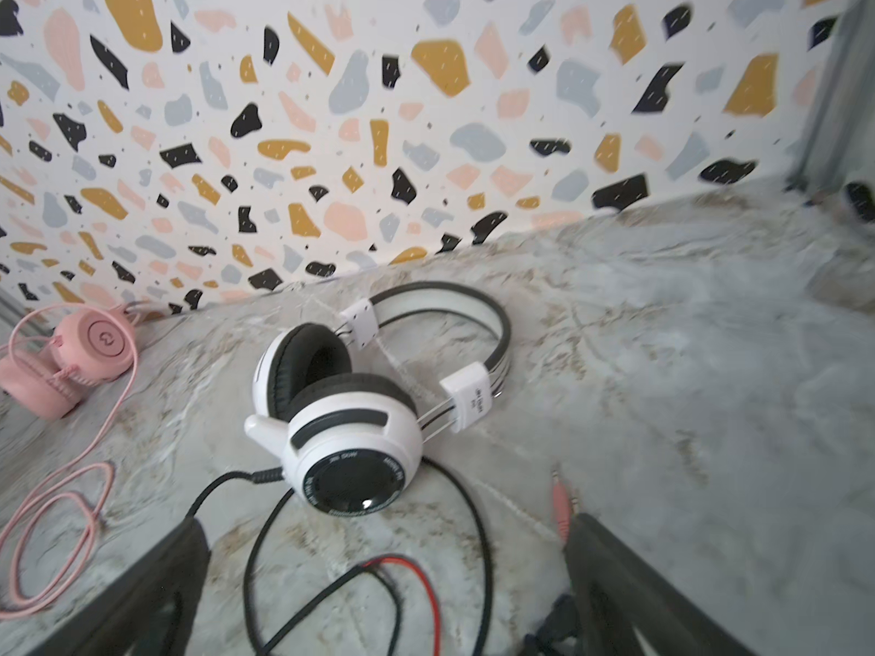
Robot self-check: advance 3 inches in gripper direction; still short of the white headphones at (x=338, y=422)?
A: Yes
B: No
A
Left or right: which way must the jaws travel to line up with the white headphones at (x=338, y=422)?
A: right
B: left
B
